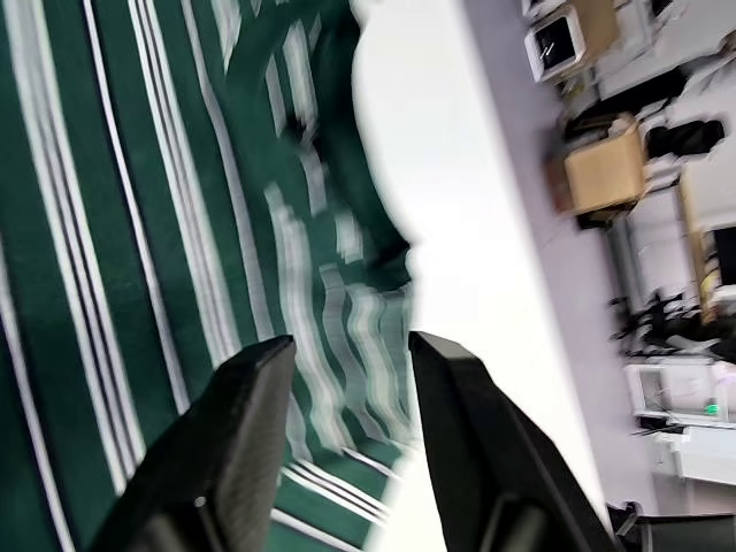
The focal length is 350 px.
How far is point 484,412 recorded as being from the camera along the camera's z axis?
0.06 metres

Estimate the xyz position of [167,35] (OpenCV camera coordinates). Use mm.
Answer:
(-84, -115, 148)

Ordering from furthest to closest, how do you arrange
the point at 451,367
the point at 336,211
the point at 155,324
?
the point at 336,211 → the point at 155,324 → the point at 451,367

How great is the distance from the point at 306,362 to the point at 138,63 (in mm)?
144

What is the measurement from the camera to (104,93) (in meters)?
0.13

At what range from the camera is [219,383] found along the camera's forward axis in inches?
2.82

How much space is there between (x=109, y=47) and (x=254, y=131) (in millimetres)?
61

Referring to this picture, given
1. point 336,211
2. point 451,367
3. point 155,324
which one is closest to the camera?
point 451,367

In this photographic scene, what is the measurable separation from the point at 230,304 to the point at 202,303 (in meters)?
0.01

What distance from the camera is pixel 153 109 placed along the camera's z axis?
142 mm

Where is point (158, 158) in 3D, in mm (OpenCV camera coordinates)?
(-83, -59, 141)

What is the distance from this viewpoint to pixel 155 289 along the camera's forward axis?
133 mm

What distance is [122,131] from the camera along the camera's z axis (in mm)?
134

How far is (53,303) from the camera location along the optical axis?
11.2cm

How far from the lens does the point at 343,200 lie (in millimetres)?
205

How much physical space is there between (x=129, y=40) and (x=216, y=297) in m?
0.11

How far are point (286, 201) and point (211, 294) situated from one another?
0.06m

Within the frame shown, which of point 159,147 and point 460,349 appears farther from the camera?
point 159,147

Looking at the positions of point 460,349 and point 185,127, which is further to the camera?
point 185,127

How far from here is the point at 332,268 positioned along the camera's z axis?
195 mm

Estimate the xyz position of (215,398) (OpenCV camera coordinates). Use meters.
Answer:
(-0.029, 0.018, 0.068)

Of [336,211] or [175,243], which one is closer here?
[175,243]

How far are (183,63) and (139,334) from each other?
0.12m
